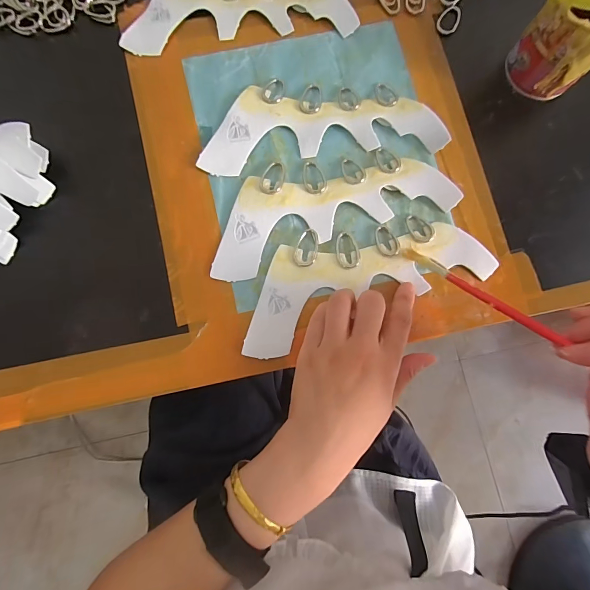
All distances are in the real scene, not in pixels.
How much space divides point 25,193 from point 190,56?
19.4cm

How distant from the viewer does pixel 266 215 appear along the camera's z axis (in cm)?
30.1

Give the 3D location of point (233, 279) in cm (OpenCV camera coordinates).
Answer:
(-5.2, -1.3, 29.5)

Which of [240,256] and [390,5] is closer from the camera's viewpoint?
[240,256]

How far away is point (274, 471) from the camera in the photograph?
23.8 cm

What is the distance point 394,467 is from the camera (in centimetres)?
40.9

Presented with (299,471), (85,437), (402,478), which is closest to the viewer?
(299,471)

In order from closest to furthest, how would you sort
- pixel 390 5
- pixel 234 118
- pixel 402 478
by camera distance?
pixel 234 118
pixel 390 5
pixel 402 478

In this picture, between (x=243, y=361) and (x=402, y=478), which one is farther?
(x=402, y=478)

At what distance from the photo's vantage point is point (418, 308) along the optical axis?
0.985 ft

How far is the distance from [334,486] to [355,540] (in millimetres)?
130

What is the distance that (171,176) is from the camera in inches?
11.97

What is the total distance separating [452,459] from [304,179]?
101.9 centimetres

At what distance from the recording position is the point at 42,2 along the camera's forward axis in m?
0.321

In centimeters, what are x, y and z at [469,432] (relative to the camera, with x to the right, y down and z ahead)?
(50.1, 39.5, 101.2)

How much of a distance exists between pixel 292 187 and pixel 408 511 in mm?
369

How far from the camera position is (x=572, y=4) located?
269mm

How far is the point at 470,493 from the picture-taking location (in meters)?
0.998

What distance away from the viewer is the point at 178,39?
1.077 feet

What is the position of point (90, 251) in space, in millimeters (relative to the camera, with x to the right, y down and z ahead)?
(-178, -38, 298)

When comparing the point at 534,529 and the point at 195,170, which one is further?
the point at 534,529

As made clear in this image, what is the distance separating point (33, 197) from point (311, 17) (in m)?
0.304

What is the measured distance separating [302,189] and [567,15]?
23.9cm
